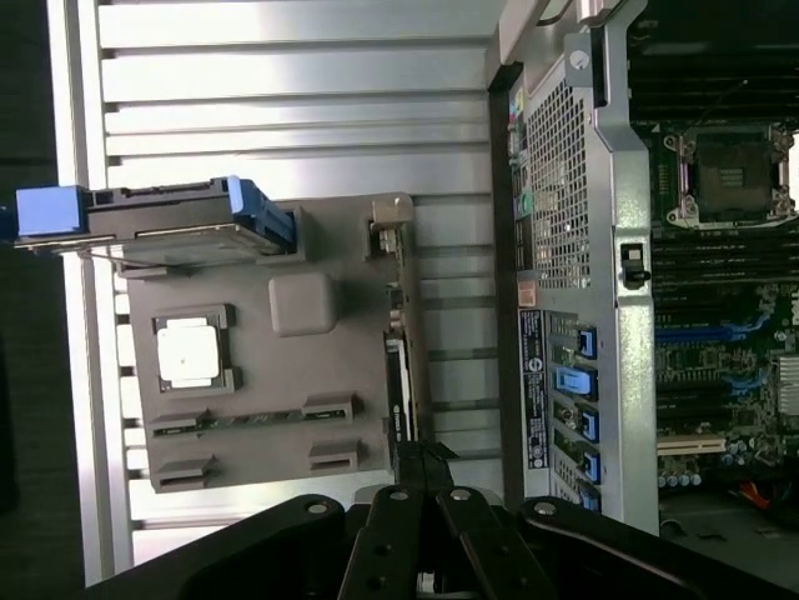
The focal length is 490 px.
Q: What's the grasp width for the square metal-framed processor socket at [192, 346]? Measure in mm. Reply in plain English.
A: 49 mm or so.
